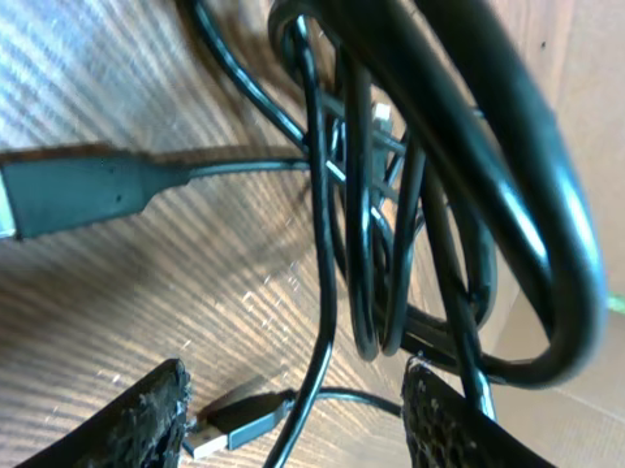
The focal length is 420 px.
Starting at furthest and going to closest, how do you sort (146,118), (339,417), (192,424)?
1. (339,417)
2. (192,424)
3. (146,118)

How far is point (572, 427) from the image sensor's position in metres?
0.841

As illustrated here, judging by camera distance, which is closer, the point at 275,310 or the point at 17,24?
the point at 17,24

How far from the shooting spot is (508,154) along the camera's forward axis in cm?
5.3

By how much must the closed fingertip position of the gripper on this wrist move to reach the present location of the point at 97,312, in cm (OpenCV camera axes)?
(-5.1, -1.4, 0.9)

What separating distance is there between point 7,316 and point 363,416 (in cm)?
27.7

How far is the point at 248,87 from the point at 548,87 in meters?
0.483

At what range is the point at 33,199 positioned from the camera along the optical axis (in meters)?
0.080

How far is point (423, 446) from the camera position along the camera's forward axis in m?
0.083

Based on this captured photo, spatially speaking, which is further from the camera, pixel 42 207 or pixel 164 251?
pixel 164 251

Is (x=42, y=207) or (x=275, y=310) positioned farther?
(x=275, y=310)

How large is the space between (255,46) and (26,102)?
0.062 metres

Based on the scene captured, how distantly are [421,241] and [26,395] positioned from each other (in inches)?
9.39

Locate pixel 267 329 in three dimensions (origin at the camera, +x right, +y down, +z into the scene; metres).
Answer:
(-0.018, 0.039, 0.170)

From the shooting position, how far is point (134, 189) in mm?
98

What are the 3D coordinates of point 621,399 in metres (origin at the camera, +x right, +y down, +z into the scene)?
(0.608, 0.327, 0.838)

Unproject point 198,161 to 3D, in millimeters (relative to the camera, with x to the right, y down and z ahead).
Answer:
(-31, -20, 115)

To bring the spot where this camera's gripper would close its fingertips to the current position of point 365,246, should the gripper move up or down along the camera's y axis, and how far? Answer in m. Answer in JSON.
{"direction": "up", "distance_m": 0.031}

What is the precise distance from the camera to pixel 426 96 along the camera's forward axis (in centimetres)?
5.5

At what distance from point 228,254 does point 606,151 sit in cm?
65.8

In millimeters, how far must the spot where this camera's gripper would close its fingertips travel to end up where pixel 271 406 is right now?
87

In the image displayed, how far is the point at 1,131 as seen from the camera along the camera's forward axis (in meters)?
0.076

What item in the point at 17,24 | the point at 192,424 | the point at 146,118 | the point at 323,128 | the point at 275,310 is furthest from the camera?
the point at 275,310

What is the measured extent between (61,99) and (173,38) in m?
0.030

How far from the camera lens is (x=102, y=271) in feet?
0.334

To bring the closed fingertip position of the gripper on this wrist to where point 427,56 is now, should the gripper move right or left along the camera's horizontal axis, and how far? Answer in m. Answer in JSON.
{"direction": "right", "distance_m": 0.018}

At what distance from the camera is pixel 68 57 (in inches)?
3.18
